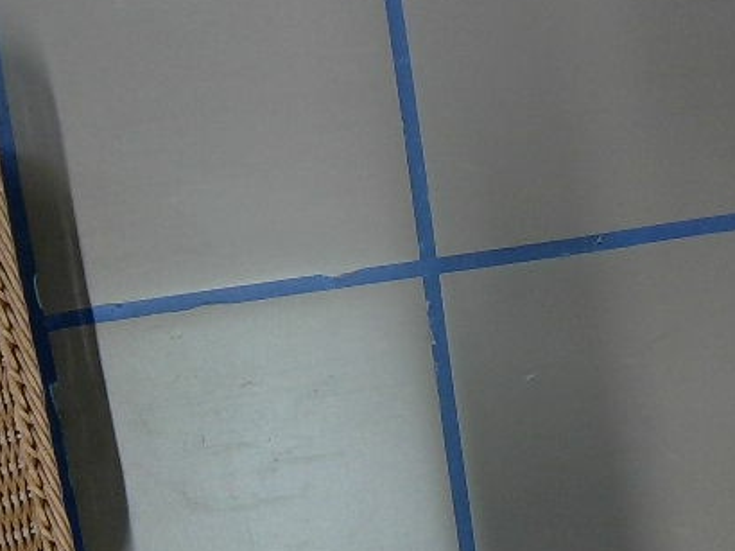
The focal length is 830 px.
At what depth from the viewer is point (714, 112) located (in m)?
0.488

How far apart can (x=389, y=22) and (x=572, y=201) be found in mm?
150

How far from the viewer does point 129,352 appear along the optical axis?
1.654 feet

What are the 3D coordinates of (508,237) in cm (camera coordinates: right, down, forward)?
(8.4, -2.2, 49.4)

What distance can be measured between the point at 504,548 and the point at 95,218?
1.045 ft

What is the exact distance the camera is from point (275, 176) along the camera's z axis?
1.636ft

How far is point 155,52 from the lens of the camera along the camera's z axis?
50.0cm

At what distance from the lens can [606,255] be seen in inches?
19.37

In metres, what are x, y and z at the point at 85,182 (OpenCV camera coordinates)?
(-0.169, -0.055, 0.503)

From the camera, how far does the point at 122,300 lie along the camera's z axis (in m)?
0.504

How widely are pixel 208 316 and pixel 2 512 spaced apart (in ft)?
0.564

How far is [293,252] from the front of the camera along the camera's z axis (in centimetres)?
49.9

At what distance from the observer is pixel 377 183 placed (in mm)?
496

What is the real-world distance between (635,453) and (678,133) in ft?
0.626

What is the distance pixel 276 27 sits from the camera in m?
0.497

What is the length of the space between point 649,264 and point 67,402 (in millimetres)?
361

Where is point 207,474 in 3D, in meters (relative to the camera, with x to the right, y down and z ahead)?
(-0.099, 0.122, 0.504)

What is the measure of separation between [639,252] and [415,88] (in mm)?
164
